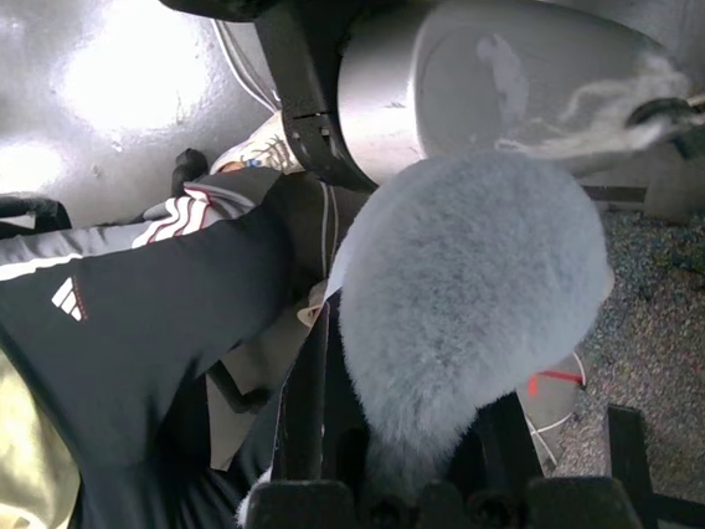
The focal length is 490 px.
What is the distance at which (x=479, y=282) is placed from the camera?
0.335ft

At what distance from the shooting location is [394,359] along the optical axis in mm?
100

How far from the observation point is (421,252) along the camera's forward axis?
4.11 inches

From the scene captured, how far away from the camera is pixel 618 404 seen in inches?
35.33

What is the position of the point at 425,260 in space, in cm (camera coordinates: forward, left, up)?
(10.4, -1.5, 0.1)

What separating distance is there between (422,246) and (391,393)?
0.103 ft

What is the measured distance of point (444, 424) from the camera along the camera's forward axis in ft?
0.314

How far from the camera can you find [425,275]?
4.07 inches

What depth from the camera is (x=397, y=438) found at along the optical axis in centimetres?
9.5

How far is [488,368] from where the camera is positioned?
0.100 m

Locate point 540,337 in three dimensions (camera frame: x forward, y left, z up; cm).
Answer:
(10.3, -4.0, -1.5)

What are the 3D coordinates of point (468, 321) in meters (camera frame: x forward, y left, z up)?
(0.101, -0.024, -0.012)

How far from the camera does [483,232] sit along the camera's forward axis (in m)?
0.104
